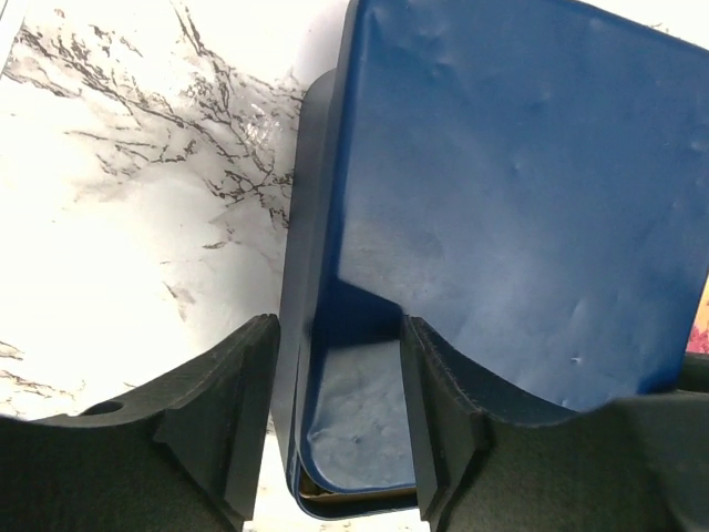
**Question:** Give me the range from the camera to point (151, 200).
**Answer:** 7.0 in

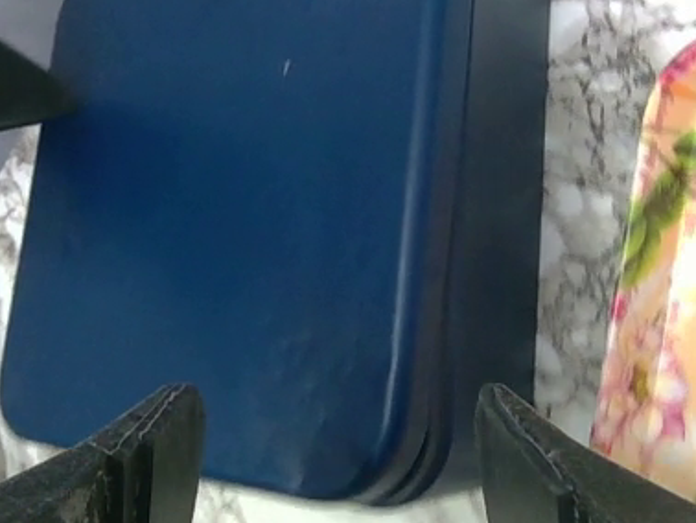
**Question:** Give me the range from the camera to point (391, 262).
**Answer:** 6.8 in

